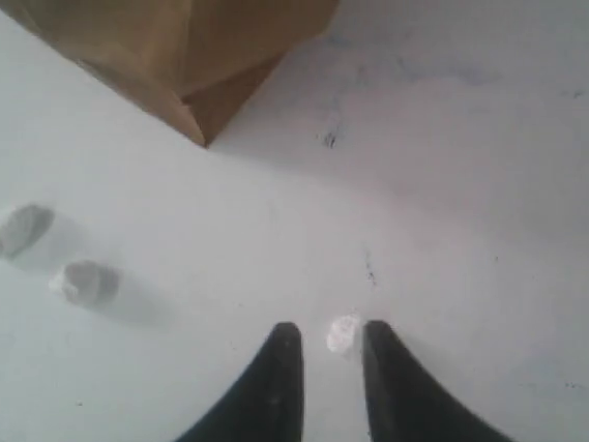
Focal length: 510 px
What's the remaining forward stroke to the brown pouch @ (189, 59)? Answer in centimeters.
About 9.5 centimeters along the axis.

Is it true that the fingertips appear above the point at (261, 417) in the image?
Yes.

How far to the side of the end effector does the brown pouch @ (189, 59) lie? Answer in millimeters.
I'd say 49 millimeters to the left.

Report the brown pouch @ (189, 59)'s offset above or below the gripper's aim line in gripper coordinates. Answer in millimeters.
The gripper should go 65 millimeters up.

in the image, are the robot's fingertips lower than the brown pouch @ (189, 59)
Yes.

